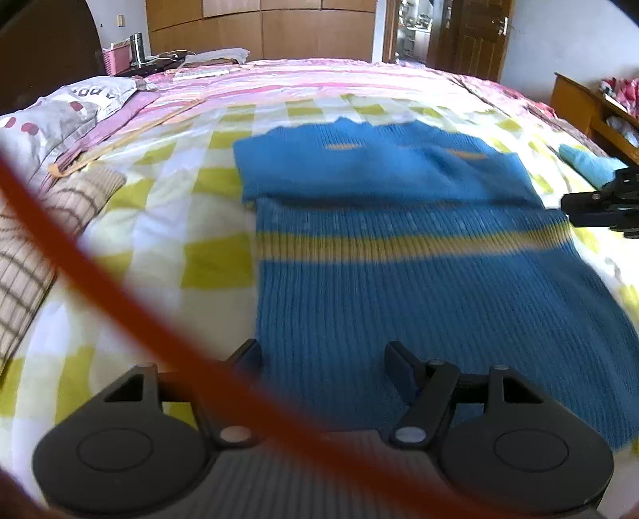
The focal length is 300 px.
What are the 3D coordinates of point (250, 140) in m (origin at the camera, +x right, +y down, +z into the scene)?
(-0.082, -0.154, 0.305)

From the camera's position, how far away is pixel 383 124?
40.8cm

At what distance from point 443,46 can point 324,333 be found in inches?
150.31

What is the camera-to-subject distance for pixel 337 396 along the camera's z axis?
0.490 feet

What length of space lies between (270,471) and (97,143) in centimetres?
65.8

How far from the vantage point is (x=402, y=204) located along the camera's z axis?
251 mm

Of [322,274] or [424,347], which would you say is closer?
[424,347]

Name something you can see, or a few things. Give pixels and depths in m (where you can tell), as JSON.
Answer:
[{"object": "blue knit sweater", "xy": [399, 248], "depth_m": 0.220}, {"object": "orange cable", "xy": [119, 300]}, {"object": "green-and-white checked bedspread", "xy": [167, 223], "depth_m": 0.241}, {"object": "brown checked cloth", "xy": [32, 251]}]

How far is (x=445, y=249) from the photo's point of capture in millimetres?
221

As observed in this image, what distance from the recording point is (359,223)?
0.774 feet

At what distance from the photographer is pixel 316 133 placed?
34.1cm

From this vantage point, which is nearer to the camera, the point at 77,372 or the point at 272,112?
the point at 77,372

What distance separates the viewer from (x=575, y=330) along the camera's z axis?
0.563 ft

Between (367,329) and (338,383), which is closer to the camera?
(338,383)

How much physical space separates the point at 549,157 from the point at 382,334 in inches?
20.37

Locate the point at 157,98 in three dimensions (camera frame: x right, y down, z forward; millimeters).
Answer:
(-468, -507, 633)

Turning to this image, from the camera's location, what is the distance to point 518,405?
6.2 cm

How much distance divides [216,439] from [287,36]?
2.35 m
